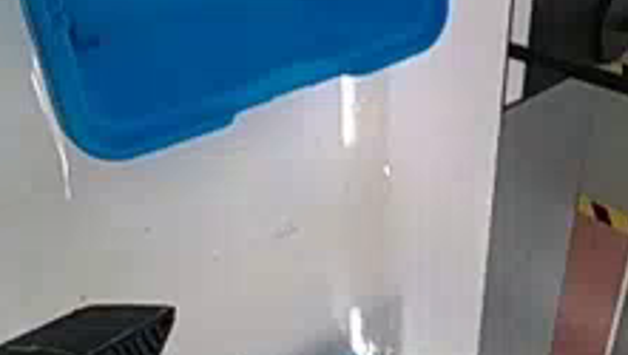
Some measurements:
[request] Estimate the camera's range to the spot at (615, 211). No need to be exact.
[reply] 8 ft
[request] Estimate how far from the lens the spot at (555, 146) is. No need to be exact.
[reply] 8 ft
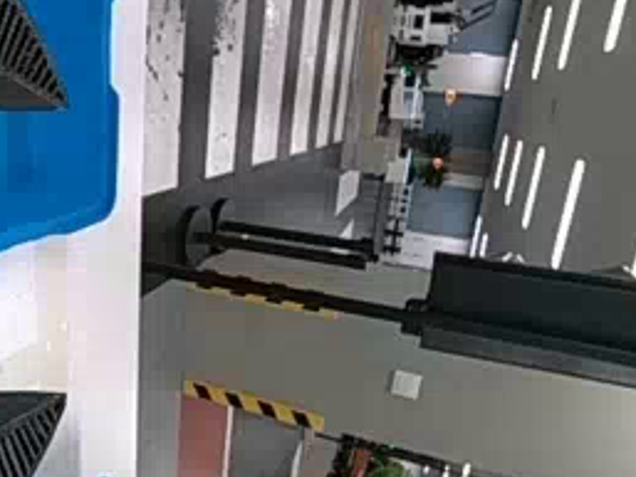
[request] Estimate the camera's range to the spot at (293, 238). No need to be exact.
[reply] 10 ft
[request] Estimate how far from the lens the spot at (184, 114) is. No need to be exact.
[reply] 8 ft
